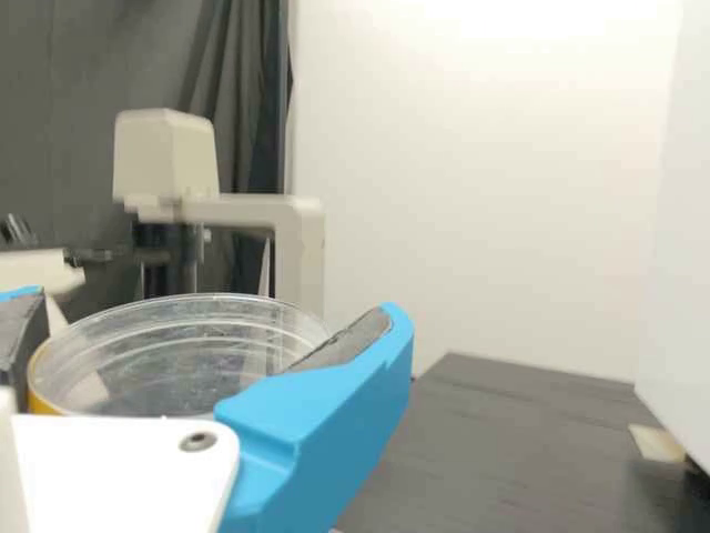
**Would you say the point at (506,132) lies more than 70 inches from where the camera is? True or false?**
false

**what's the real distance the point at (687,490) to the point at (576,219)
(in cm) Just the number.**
56.3

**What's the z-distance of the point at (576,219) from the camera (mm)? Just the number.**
892

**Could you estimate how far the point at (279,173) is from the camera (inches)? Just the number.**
43.3

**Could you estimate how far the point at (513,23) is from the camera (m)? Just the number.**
0.896

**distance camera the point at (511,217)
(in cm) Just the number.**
93.5

